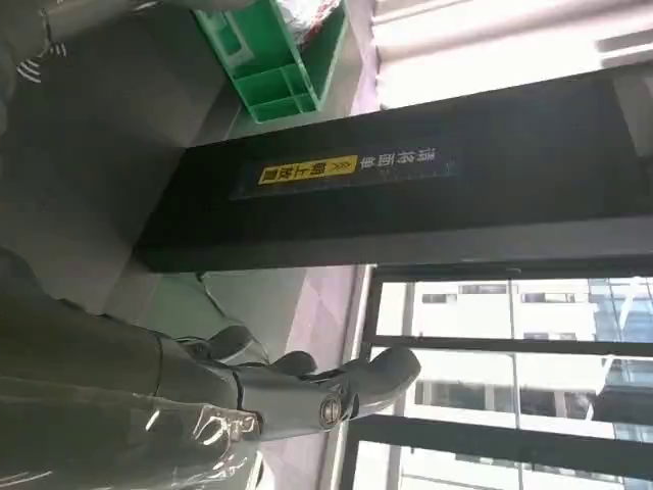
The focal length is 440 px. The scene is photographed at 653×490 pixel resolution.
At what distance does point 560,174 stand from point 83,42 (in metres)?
0.390

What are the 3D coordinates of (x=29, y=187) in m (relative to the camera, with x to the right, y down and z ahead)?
(-0.221, -0.043, 0.314)

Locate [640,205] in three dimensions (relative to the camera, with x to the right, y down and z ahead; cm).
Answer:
(18.2, -2.3, 26.5)

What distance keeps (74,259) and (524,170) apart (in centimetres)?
34.9

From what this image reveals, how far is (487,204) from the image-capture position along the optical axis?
0.301 meters

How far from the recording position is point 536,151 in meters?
0.315

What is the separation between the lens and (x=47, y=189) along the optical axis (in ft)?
1.076

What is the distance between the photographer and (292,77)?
1.999 feet

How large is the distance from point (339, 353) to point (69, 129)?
2607mm

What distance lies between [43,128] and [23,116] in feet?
0.053

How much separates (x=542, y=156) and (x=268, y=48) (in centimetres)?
40.7

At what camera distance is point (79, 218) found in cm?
35.3

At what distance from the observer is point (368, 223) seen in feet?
1.085

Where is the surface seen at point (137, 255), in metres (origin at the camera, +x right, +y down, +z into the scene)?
(-0.182, 0.010, 0.414)

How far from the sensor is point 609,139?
0.300 metres

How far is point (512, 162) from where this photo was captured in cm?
31.5

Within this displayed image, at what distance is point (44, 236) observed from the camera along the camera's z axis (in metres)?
0.324
